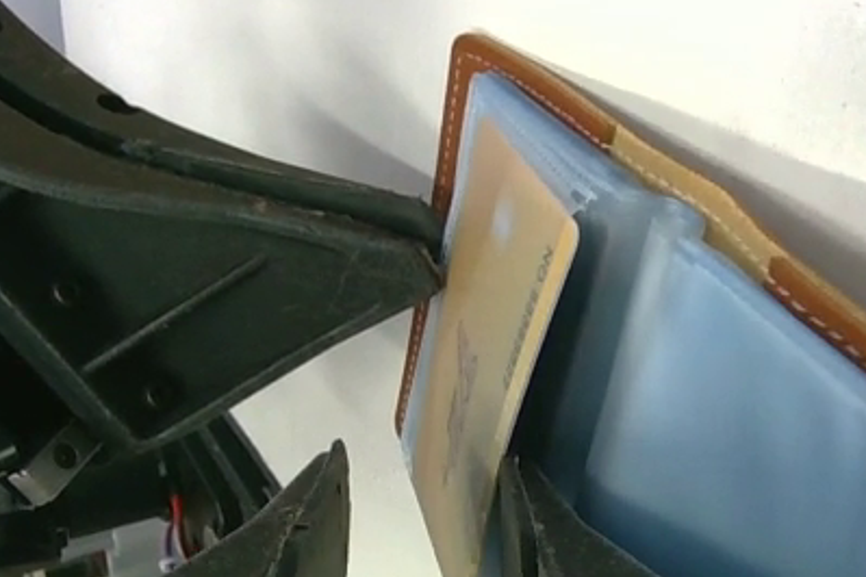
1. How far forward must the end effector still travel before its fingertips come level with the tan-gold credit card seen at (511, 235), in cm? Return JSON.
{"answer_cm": 2.6}
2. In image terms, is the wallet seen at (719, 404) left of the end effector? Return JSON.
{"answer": false}
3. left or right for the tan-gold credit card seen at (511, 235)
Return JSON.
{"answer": "right"}
